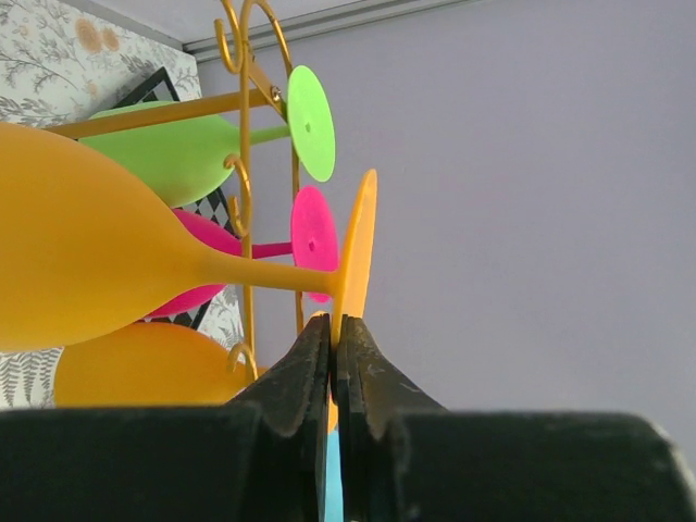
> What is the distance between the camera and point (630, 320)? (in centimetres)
The distance from the camera to point (630, 320) is 74.4 cm.
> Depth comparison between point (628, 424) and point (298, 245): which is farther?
From the camera's viewpoint, the farther of point (628, 424) and point (298, 245) is point (298, 245).
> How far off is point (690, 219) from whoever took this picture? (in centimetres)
The camera depth at point (690, 219) is 69.8 cm.
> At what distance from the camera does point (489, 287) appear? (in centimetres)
Point (489, 287) has a depth from the camera of 78.6 cm.
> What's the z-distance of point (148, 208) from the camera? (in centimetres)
Seen from the camera, point (148, 208) lies at a depth of 12.3 cm.
